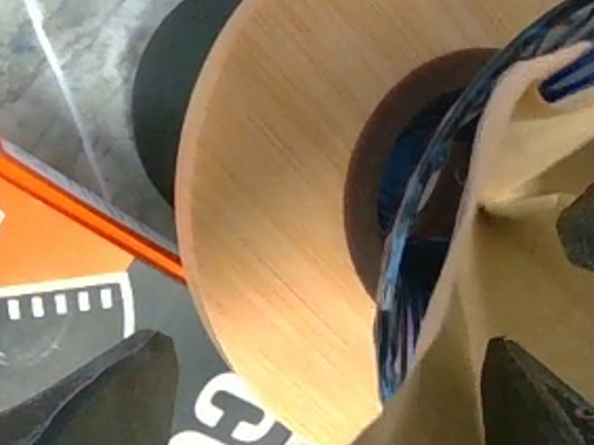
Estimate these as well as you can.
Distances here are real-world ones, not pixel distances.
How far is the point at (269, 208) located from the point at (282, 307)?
It's about 2.0 cm.
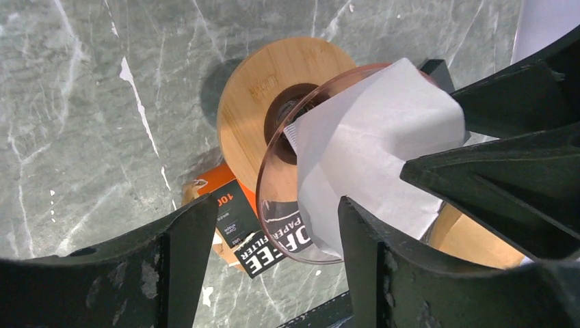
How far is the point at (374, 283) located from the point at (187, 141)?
It's about 28.0 cm.
